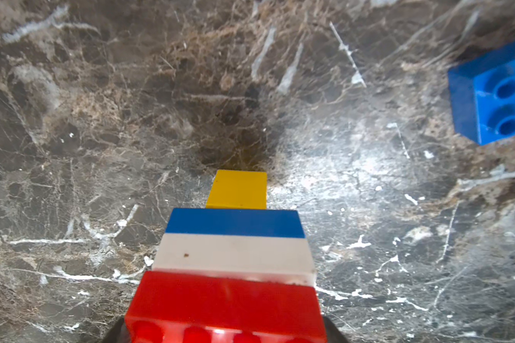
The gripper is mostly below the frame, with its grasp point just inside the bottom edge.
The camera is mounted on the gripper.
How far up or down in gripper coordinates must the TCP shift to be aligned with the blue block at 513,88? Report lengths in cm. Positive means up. 7.5
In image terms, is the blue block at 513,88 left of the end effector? No
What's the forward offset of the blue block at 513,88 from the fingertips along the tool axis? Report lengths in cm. 4.9
